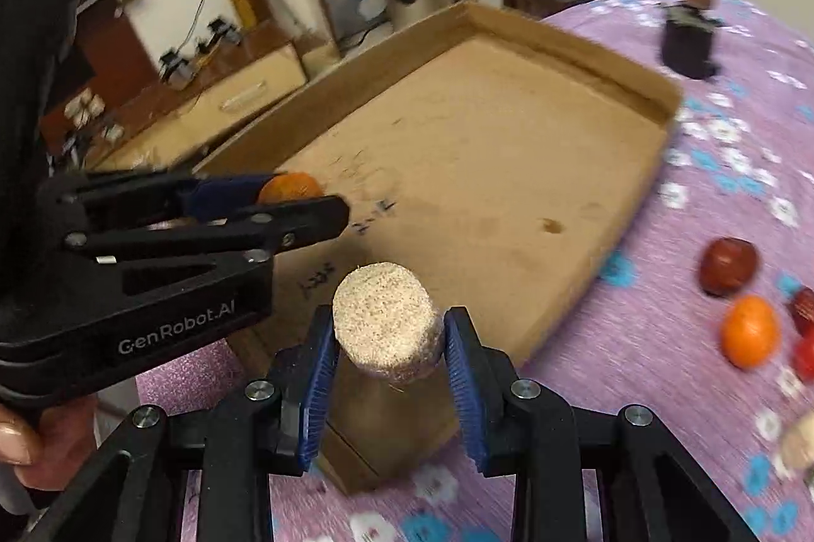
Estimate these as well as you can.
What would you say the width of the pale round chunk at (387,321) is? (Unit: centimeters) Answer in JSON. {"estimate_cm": 2.8}
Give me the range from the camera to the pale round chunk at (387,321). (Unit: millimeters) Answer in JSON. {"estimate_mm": 102}
